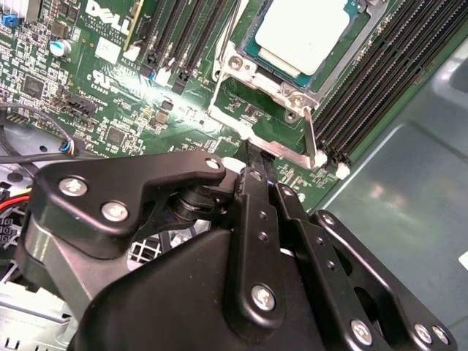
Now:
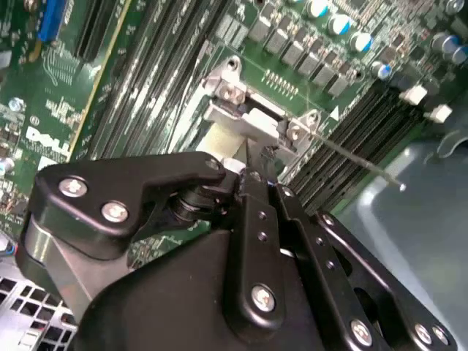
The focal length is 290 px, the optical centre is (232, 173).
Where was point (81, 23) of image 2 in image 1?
out of view
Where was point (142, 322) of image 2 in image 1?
on the gripper
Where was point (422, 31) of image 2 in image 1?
out of view
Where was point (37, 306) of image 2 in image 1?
hidden
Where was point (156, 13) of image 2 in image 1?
out of view
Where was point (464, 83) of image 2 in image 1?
out of view
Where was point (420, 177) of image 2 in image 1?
out of view
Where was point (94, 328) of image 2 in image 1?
on the gripper
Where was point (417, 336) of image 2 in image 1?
on the gripper
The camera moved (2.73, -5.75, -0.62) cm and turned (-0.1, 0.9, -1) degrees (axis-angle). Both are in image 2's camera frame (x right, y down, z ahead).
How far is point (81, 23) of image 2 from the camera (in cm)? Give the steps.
In image 1: out of view, so can't triangulate
Depth ≈ 14.7 cm
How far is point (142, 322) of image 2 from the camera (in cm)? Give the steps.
In image 1: it moves with the camera, so can't triangulate
Depth ≈ 5.2 cm
